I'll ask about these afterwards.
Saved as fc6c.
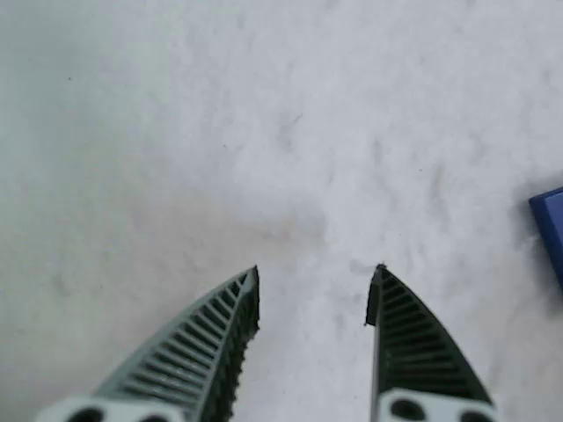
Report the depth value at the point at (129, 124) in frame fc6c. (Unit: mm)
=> approx. 157 millimetres
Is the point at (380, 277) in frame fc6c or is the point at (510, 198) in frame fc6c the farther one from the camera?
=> the point at (510, 198) in frame fc6c
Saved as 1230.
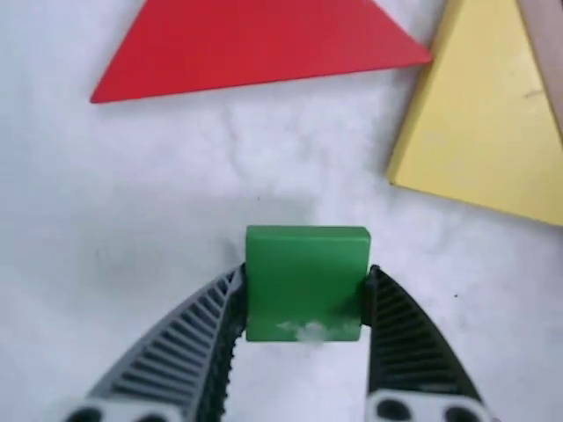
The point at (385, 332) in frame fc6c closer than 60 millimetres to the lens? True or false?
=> false
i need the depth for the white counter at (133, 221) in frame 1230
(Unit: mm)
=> approx. 134 millimetres
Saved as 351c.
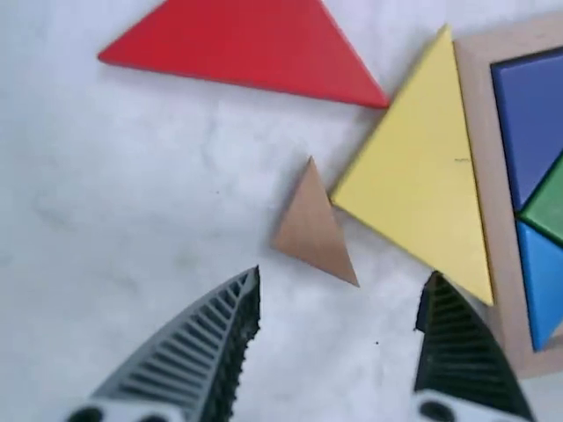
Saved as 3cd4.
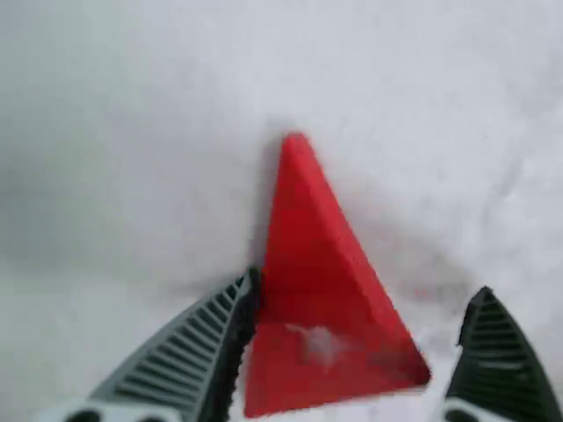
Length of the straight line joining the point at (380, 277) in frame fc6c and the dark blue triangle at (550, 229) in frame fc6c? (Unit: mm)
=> approx. 77 millimetres
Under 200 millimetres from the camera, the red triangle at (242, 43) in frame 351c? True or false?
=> true
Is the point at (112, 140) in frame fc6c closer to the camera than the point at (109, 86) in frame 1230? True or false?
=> false
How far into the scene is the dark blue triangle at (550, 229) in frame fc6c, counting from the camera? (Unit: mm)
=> approx. 144 millimetres
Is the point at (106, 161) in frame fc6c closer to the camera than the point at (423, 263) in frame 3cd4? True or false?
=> false
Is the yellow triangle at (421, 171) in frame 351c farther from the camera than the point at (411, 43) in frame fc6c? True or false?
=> false
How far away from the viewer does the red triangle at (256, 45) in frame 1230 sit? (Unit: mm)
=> approx. 105 millimetres
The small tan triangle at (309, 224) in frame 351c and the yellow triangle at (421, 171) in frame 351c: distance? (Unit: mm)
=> approx. 41 millimetres
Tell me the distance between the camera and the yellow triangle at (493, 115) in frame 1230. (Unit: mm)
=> approx. 111 millimetres
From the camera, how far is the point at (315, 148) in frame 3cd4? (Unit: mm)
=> approx. 95 millimetres
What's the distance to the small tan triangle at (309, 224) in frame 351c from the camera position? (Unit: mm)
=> approx. 138 millimetres
